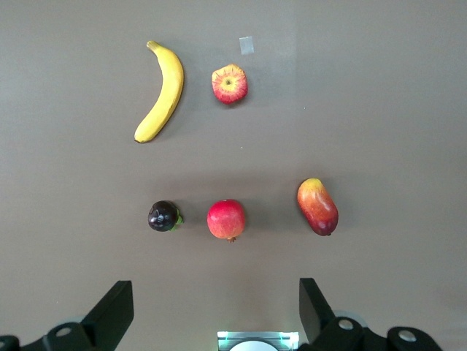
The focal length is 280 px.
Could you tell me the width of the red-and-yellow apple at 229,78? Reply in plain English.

Just about 2.4in.

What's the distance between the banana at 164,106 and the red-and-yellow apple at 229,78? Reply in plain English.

The distance is about 5.2in.

